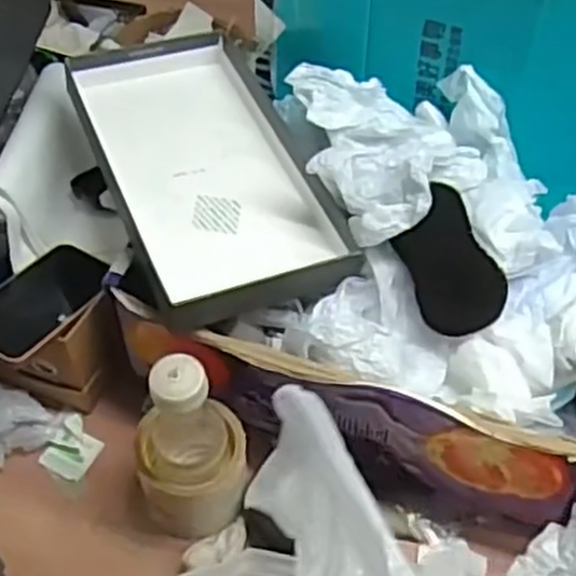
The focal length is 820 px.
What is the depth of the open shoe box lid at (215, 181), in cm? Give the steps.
Edge pixels: (162, 42), (269, 306)
Real size ≈ 25.6 cm
Size in pixels = √((269 − 162)² + (306 − 42)²) = 285 px
Distance = focal length × real size ÷ size in pixels = 820 × 25.6 ÷ 285 = 73.7 cm
